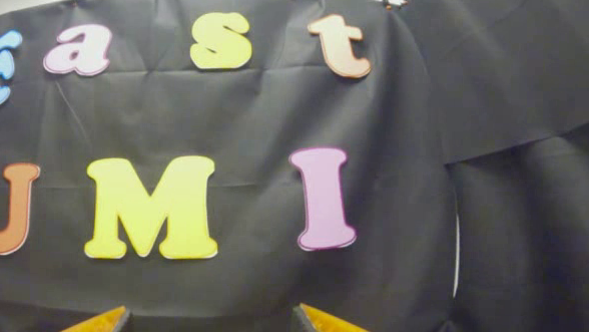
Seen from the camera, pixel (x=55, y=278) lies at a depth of 638 millimeters.
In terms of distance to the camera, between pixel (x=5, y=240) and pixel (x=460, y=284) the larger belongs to pixel (x=460, y=284).
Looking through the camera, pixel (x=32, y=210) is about 661 millimeters away.
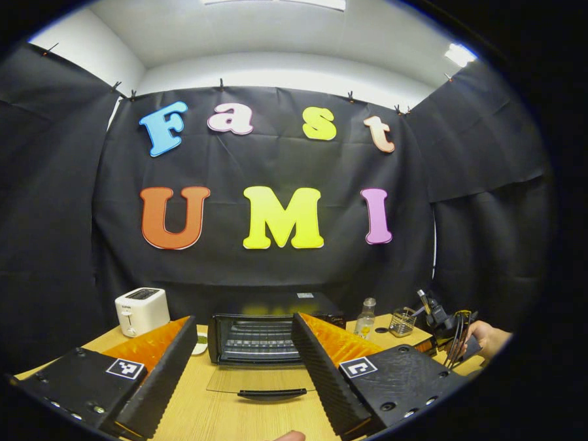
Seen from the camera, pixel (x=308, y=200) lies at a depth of 965 millimeters.
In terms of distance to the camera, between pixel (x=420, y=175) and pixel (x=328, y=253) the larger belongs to pixel (x=420, y=175).
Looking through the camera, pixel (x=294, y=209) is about 940 millimeters away.
